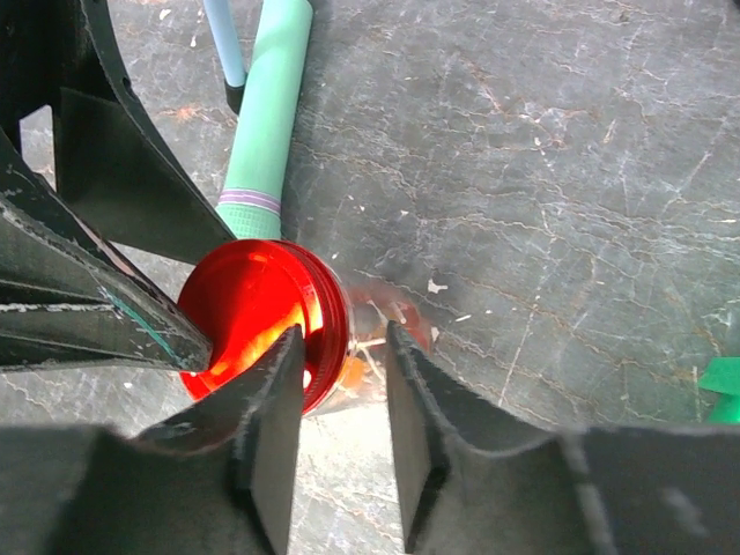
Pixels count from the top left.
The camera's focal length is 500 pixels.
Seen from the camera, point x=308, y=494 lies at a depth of 0.278 m.
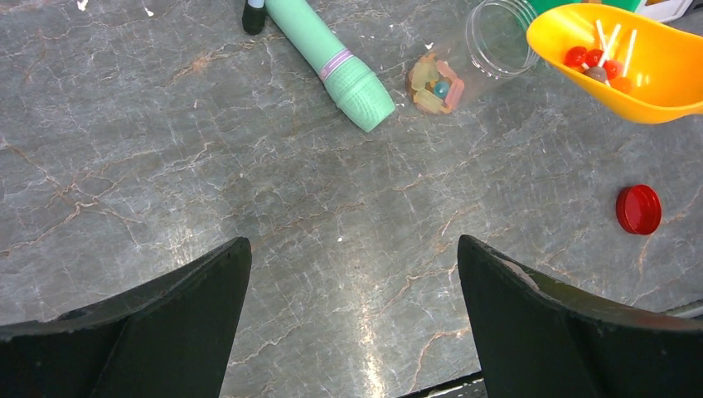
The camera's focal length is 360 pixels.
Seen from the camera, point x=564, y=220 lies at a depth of 0.423 m.
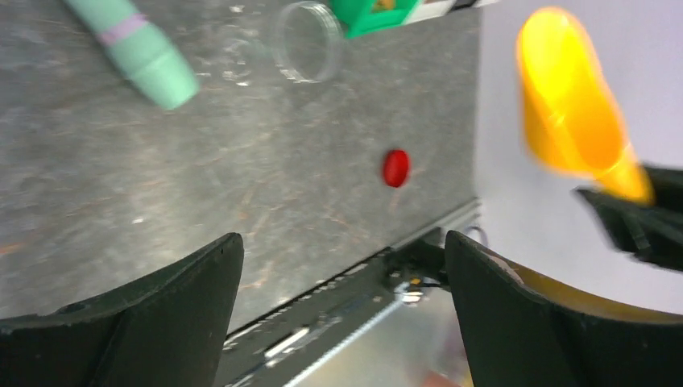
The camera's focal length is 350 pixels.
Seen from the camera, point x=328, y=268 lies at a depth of 0.513 m.
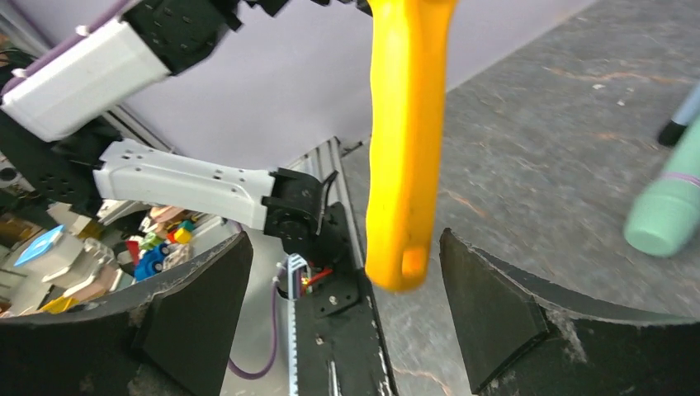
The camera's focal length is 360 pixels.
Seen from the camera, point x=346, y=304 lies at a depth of 0.454 m.
